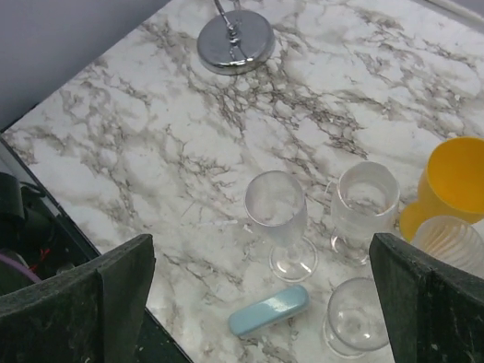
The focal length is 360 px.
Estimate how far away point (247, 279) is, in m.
0.500
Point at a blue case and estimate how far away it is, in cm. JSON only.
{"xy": [290, 301], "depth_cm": 43.4}
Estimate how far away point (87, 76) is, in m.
0.699
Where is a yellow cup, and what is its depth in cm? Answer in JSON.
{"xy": [468, 177], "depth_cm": 38.1}
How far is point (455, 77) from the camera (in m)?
0.594
